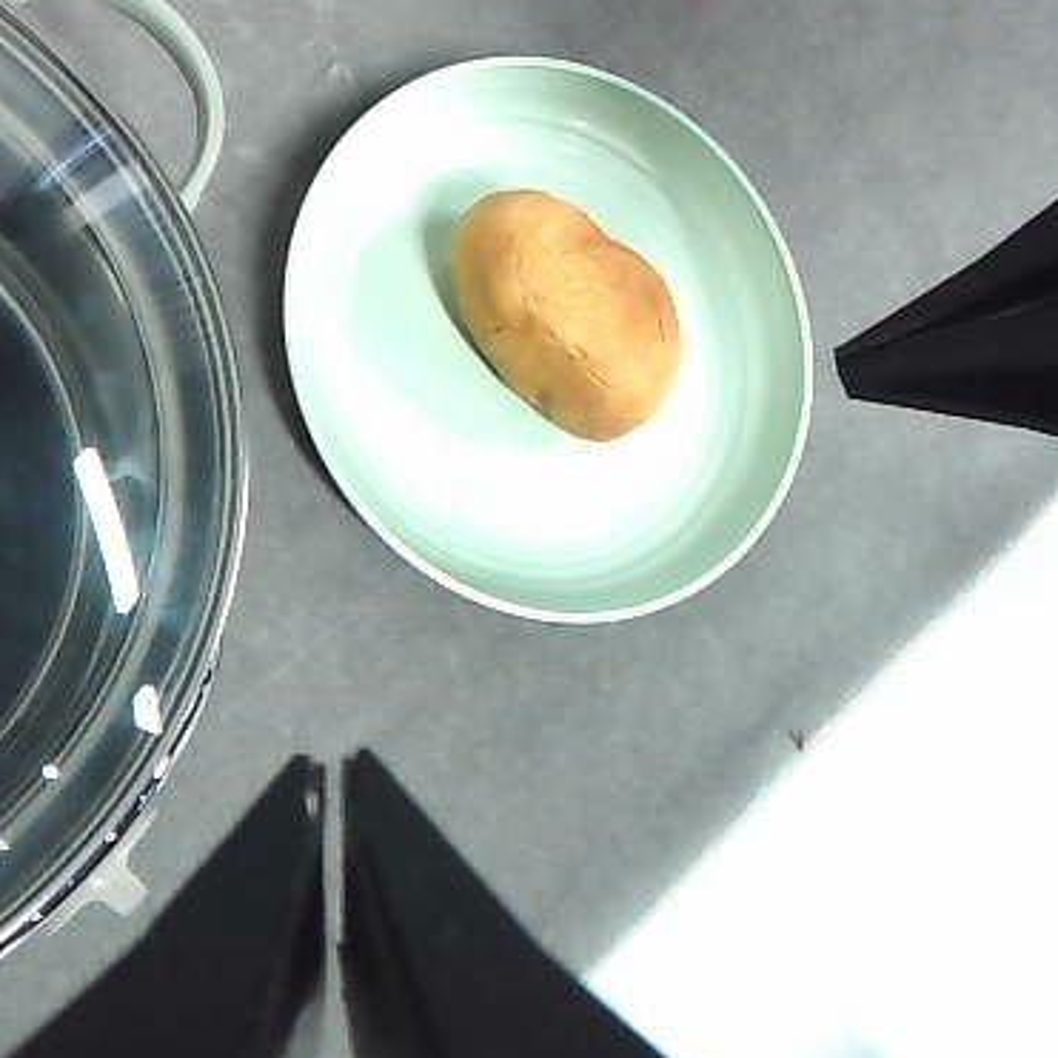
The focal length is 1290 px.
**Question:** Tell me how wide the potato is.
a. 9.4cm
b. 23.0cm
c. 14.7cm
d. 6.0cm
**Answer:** d

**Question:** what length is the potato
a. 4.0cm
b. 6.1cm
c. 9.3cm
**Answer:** c

